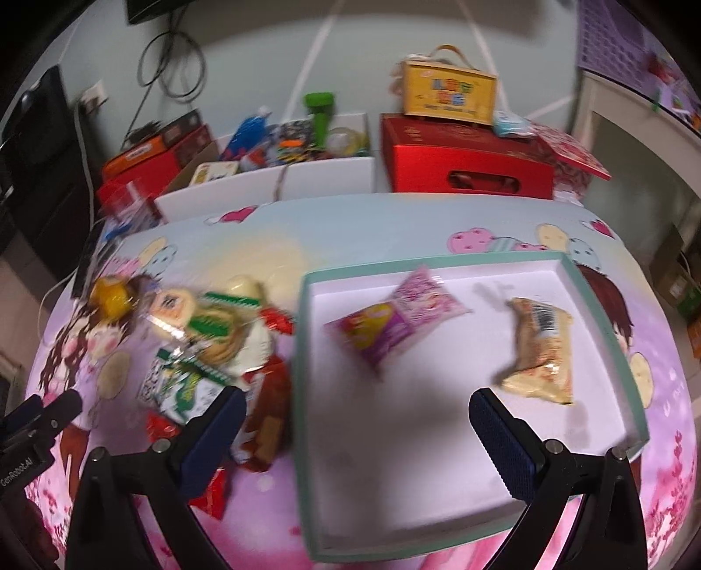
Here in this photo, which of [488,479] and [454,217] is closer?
[488,479]

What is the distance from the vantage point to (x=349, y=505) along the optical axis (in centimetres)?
15.2

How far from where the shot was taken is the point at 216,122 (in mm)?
525

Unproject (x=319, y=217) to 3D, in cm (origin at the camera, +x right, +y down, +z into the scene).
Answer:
(-4.7, -12.1, 33.8)

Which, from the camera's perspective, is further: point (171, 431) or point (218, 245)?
point (218, 245)

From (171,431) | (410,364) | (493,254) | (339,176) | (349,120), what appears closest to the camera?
(171,431)

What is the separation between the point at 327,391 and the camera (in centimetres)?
20.5

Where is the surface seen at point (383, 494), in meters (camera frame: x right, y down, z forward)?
(0.020, 0.129, 0.155)

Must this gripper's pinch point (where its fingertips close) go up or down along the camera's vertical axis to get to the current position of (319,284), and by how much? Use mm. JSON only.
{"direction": "up", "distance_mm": 60}

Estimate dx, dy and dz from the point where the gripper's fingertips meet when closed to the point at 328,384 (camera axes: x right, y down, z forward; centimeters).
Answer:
(-2.2, 2.3, 7.8)

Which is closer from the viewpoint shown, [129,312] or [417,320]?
[417,320]

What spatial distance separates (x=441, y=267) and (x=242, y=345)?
0.198 metres

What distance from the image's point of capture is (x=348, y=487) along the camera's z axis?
0.160 m

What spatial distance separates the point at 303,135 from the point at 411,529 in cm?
68.5

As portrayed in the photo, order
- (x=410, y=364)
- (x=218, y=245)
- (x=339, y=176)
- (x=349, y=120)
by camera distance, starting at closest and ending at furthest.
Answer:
(x=410, y=364) < (x=218, y=245) < (x=339, y=176) < (x=349, y=120)

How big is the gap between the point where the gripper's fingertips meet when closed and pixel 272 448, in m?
0.080

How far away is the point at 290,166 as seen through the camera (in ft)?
1.196

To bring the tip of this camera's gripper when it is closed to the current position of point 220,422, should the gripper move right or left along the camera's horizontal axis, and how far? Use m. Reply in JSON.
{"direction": "left", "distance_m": 0.048}

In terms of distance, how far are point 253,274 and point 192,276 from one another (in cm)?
9.0

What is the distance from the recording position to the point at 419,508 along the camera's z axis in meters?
0.146

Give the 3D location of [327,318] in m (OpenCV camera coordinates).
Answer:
(-0.026, 0.008, 0.245)

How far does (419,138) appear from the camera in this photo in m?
0.400

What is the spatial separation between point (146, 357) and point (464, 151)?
54.5 cm

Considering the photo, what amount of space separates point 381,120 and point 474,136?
0.751 feet

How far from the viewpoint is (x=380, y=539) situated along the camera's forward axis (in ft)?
0.442

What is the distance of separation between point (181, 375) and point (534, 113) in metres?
0.911

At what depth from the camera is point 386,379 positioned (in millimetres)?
206
